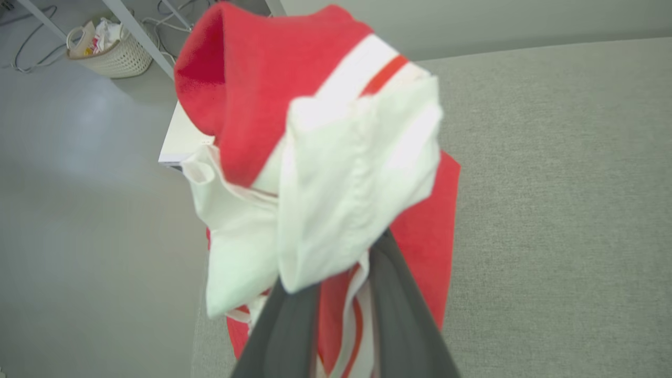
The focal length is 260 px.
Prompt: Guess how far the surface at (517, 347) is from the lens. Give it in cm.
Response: 20 cm.

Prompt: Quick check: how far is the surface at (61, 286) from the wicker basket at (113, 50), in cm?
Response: 83 cm.

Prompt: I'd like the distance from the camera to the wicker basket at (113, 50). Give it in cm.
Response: 87 cm.

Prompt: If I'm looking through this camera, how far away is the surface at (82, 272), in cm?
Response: 79 cm.

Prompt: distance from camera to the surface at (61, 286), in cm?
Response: 79 cm.

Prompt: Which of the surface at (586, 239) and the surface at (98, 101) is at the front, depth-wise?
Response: The surface at (586, 239).

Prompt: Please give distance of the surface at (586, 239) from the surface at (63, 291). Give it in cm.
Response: 129 cm.

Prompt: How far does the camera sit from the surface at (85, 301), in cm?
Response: 76 cm.

